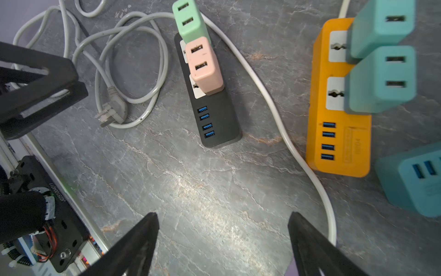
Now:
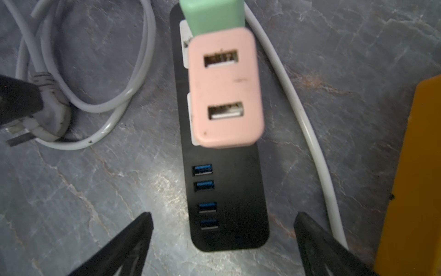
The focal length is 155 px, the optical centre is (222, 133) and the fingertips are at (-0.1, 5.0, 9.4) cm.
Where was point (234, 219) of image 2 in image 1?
[221, 128]
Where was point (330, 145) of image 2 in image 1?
[272, 87]
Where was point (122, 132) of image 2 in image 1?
[157, 110]
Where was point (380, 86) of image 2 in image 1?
[294, 48]
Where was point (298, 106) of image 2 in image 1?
[249, 69]
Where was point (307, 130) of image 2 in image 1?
[257, 81]
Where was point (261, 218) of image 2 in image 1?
[234, 121]
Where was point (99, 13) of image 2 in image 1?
[133, 49]
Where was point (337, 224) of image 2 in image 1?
[281, 126]
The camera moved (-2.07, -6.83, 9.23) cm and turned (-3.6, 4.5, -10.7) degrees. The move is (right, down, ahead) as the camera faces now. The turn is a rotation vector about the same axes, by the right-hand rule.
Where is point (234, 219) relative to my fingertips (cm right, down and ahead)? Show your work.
Match in image 1: (221, 128)
Lens distortion: small
Corrected for the turn = (221, 128) rotated by (3.6, -4.5, 10.7) degrees = (211, 117)
Parallax in y = 117 − 219 = -102 px
Pixels from centre = 117 − 133 = -16 px
Depth = (focal length × move down − pixels from centre × move ahead) ÷ parallax = (155 × (-6.83) − (-16) × 9.23) ÷ (-102) = (-1058.65 − (-147.68)) ÷ (-102) = -910.97 ÷ (-102) = 8.9 cm
Right of the camera ≈ 0.7 cm
Down from the camera ≈ 4.7 cm
Offset = (right, down, depth) − fingertips = (0.7, 4.7, 8.9) − (-0.1, 5.0, 9.4) = (0.8, -0.3, -0.5) cm
If I closed now, would that point be between the fingertips? yes
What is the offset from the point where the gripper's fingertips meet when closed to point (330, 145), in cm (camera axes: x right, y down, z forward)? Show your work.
Match in image 1: (272, 87)
Lens distortion: small
Corrected for the turn = (272, 87) rotated by (3.6, -4.5, 10.7) degrees = (268, 86)
Parallax in x = 268 − 330 = -62 px
Pixels from centre = 268 − 222 = 46 px
Depth = (focal length × move right − pixels from centre × move ahead) ÷ parallax = (155 × (-2.07) − 46 × 9.23) ÷ (-62) = (-320.85 − 424.58) ÷ (-62) = -745.43 ÷ (-62) = 12.0 cm
Right of the camera = (x − centre x) × depth ÷ focal length = (330 − 222) × 12.0 ÷ 155 = 8.4 cm
Down from the camera = (y − centre y) × depth ÷ focal length = (145 − 133) × 12.0 ÷ 155 = 0.9 cm
Offset = (right, down, depth) − fingertips = (8.4, 0.9, 12.0) − (-0.1, 5.0, 9.4) = (8.5, -4.1, 2.6) cm
If I closed now, would that point be between the fingertips? no
